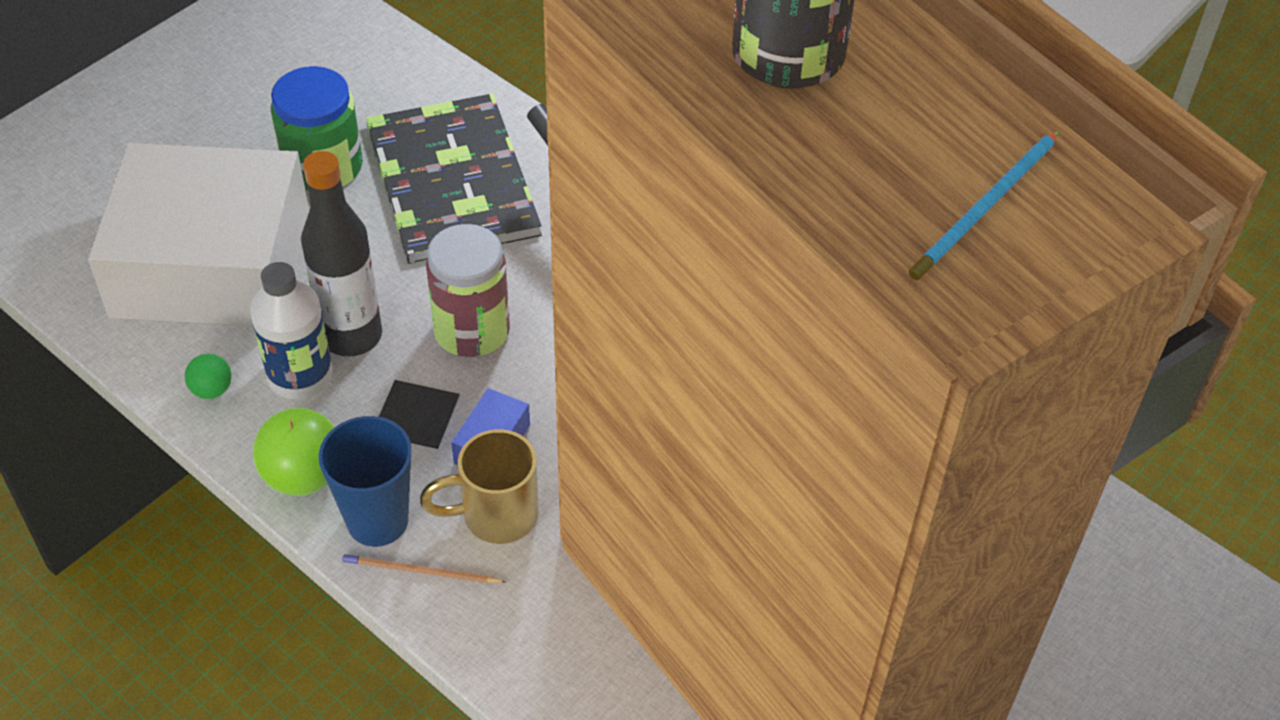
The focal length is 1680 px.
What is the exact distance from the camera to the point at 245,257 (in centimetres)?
157.4

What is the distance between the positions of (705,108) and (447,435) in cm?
68.7

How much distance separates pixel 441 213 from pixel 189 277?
267mm

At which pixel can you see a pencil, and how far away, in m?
(420, 569), 1.460 m

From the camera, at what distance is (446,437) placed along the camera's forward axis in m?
1.556

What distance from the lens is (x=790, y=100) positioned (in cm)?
94.6

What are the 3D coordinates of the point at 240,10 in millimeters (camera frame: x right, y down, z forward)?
(-457, -400, 1922)

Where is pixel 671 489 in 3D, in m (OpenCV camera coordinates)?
(0.023, 0.093, 1.201)

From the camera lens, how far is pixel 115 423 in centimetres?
223.6

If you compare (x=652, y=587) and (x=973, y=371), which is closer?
(x=973, y=371)

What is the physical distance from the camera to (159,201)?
5.302 ft

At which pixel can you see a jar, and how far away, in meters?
(468, 290), 1.536 meters

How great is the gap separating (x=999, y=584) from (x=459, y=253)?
2.165 feet

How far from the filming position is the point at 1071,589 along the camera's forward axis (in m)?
1.469

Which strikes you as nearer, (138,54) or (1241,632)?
(1241,632)

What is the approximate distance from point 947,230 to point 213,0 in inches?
50.40

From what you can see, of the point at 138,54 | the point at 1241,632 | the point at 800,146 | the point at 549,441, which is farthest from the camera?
the point at 138,54

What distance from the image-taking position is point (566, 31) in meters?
1.000

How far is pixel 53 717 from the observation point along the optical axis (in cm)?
218.7
